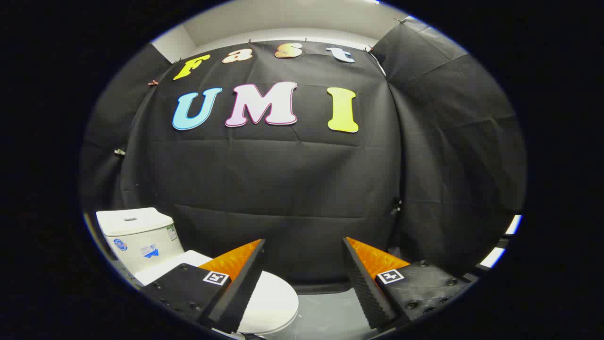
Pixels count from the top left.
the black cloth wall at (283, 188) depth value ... 663 millimeters
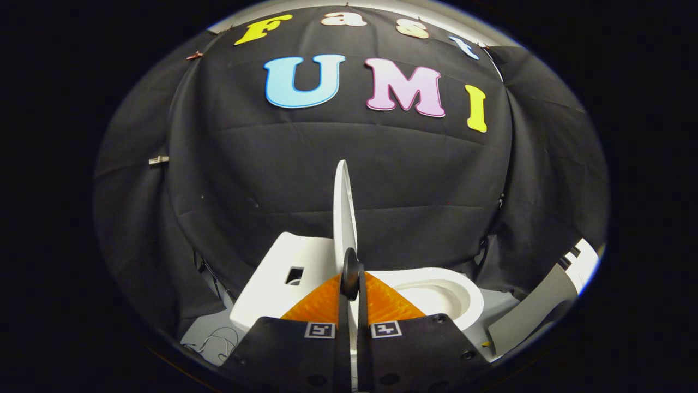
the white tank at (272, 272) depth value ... 328 millimeters
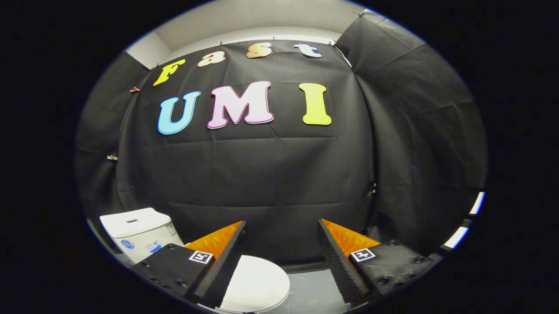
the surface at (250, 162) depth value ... 674 millimeters
